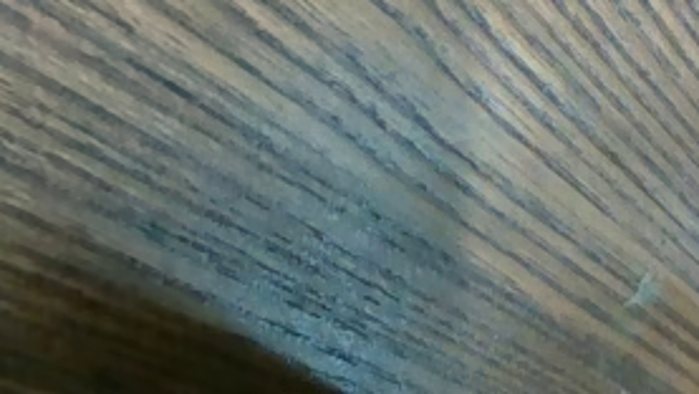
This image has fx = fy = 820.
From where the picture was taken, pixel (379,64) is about 8.3 cm away.
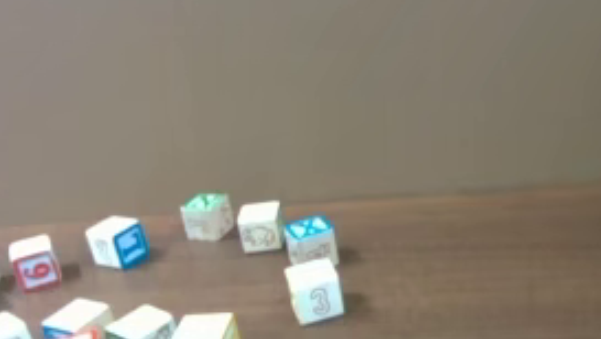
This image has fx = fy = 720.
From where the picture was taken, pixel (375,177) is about 63.4 cm away.
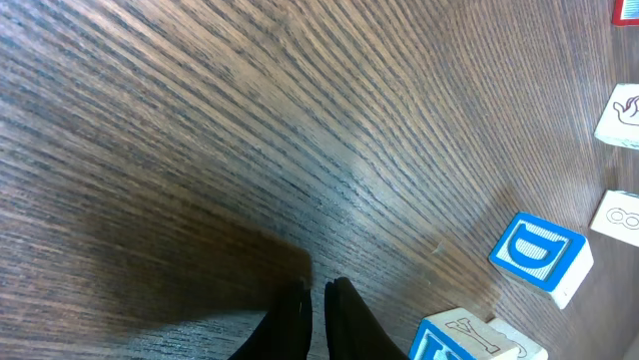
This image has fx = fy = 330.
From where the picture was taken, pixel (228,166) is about 7.3 cm away.
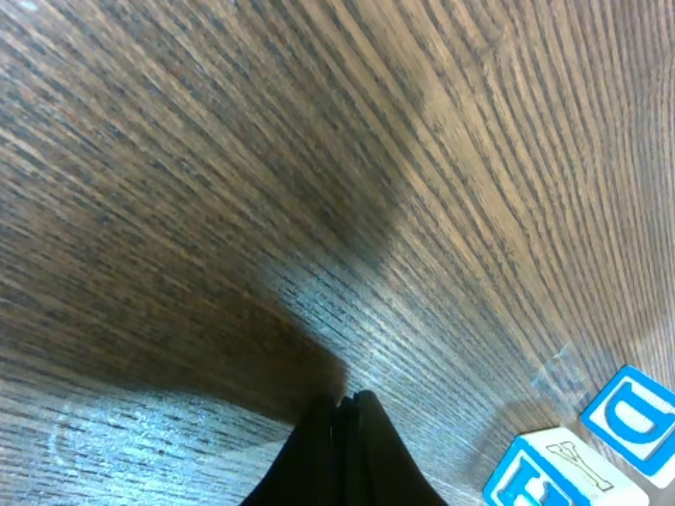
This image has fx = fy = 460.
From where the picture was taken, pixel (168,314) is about 6.9 cm away.
